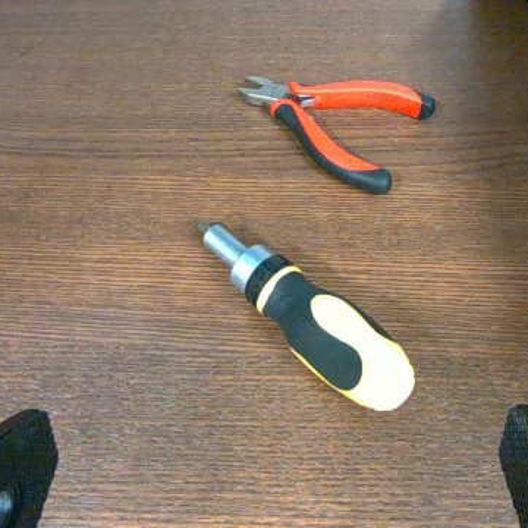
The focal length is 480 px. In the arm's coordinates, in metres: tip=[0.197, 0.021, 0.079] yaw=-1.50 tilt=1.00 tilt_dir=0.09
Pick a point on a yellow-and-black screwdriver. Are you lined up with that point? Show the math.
Yellow-and-black screwdriver: at (343, 346)
Spot straight below the gripper: (287, 488)
Gap right in the image: about 0.021 m
Gap up in the image: about 0.044 m
Image right, in the arm's axes = (cos(yaw), sin(yaw)) = (cos(-1.50), sin(-1.50)) = (0.071, -0.997)
Image up, in the arm's axes = (-sin(yaw), cos(yaw)) = (0.997, 0.071)
Move = gap right * image right + gap up * image up = 0.021 * (0.071, -0.997) + 0.044 * (0.997, 0.071) = (0.045, -0.018) m
Goal = tip + move = (0.197, 0.021) + (0.045, -0.018) = (0.242, 0.003) m
Distance to move = sqrt(0.045^2 + (-0.018)^2) = 0.048 m
Lined up (within 0.02 m)? 0.048 >= 0.02, so no
